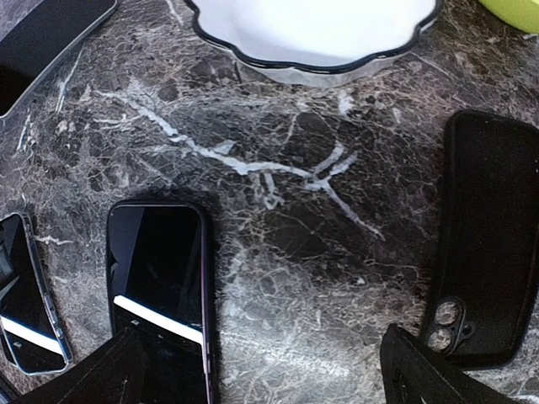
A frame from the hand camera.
Operator: can u tell if the phone case at pixel (485, 271) is left or right of gripper
Tell me briefly.
Robot: Going by the photo, right.
Operator: The phone case at pixel (485, 271) — how far ahead of the fingertips along the approach axis, in centimeters? A rough figure will do. Tell me briefly.
Robot: 4 cm forward.
